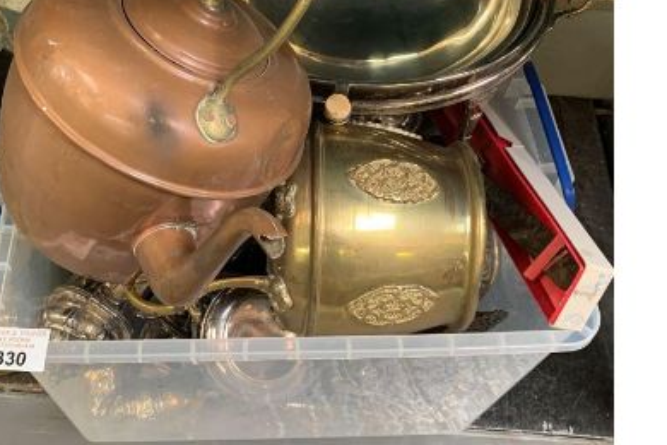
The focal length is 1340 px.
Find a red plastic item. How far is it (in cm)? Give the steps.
Position in the image: (527, 201)
Endpoints: (460, 105), (566, 302)
Size in the image = sqrt((566 - 460)**2 + (302 - 105)**2) = 224 px
Real size ~ 16.9 cm
Distance from the camera = focal length * real size / size in the image = 1340 * 16.9 / 224 = 101.1 cm
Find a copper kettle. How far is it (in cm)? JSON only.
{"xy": [159, 101], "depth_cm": 79.2}
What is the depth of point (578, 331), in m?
0.935
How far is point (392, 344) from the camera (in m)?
0.920
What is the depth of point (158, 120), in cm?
79.1
